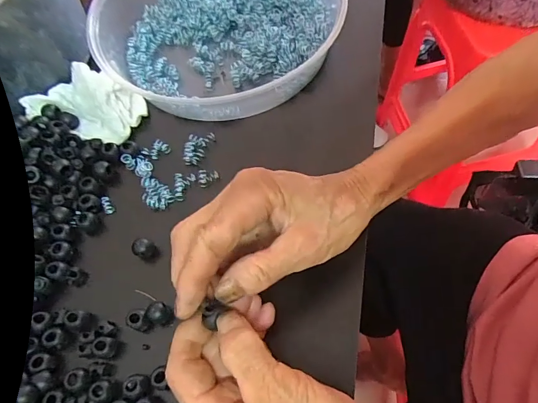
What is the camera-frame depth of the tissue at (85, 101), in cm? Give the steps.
Opposite edges: (21, 97), (128, 138)
True size across the view ≈ 9.8 cm
Size in pixels = √((128 − 21)² + (138 − 97)²) = 115 px
Focal length ≈ 380 px
Distance = focal length × true size ÷ size in pixels = 380 × 9.8 ÷ 115 = 32.4 cm
